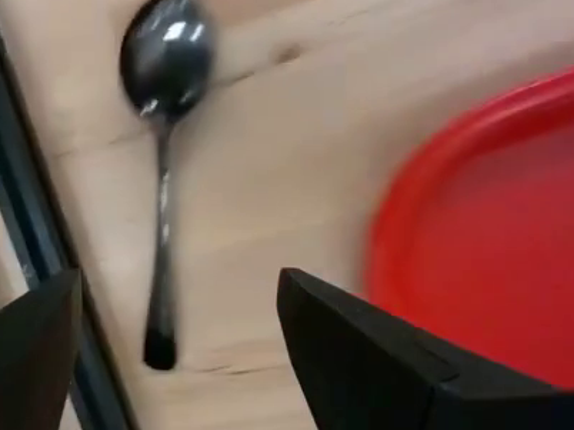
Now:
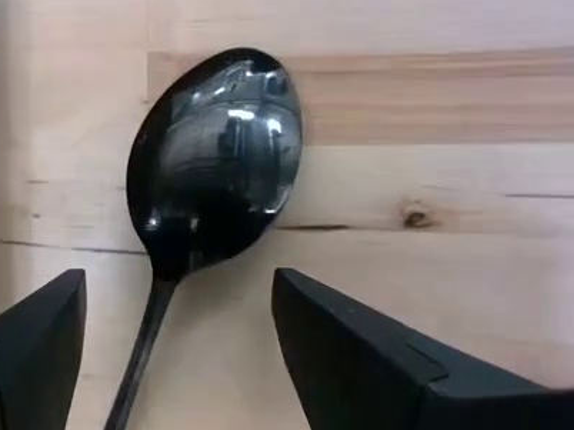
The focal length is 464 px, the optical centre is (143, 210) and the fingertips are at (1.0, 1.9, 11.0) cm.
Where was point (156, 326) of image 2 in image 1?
[166, 175]
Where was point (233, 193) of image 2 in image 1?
[182, 75]
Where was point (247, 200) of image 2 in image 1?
[192, 77]
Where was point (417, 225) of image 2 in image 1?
[289, 57]
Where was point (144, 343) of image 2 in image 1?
[162, 187]
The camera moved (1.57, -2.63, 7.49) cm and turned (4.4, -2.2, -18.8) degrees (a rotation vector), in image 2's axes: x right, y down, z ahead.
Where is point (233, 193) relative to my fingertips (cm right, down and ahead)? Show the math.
Match in image 1: (182, 75)
Lens distortion: small
With the camera's turn undone = (182, 75) rotated by (-4.4, 2.2, 18.8) degrees = (234, 134)
Disparity in y = 134 - 193 = -59 px
Pixels from centre = 134 - 210 = -76 px
Depth = (focal length * move down - pixels from centre * move ahead) / disparity = (464 * (-2.63) - (-76) * 7.49) / (-59) = (-1220.32 - (-569.24)) / (-59) = -651.08 / (-59) = 11.0 cm
Right of the camera = (x - centre x) * depth / focal length = (233 - 143) * 11.0 / 464 = 2.1 cm
Down from the camera = (y - centre y) * depth / focal length = (193 - 210) * 11.0 / 464 = -0.4 cm
From the fingertips = (right, down, depth) - fingertips = (2.1, -0.4, 11.0) - (1.0, 1.9, 11.0) = (1.1, -2.3, 0.0) cm
Between the fingers? no
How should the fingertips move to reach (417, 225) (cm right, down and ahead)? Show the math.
Match in image 1: (289, 57)
Lens distortion: small
With the camera's turn undone = (289, 57) rotated by (-4.4, 2.2, 18.8) degrees = (342, 150)
Disparity in x = 342 - 417 = -75 px
Pixels from centre = 342 - 143 = 199 px
Depth = (focal length * move right - pixels from centre * move ahead) / disparity = (464 * 1.57 - 199 * 7.49) / (-75) = (728.48 - 1490.51) / (-75) = -762.03 / (-75) = 10.2 cm
Right of the camera = (x - centre x) * depth / focal length = (417 - 143) * 10.2 / 464 = 6.0 cm
Down from the camera = (y - centre y) * depth / focal length = (225 - 210) * 10.2 / 464 = 0.3 cm
From the fingertips = (right, down, depth) - fingertips = (6.0, 0.3, 10.2) - (1.0, 1.9, 11.0) = (5.0, -1.6, -0.8) cm
Between the fingers? no
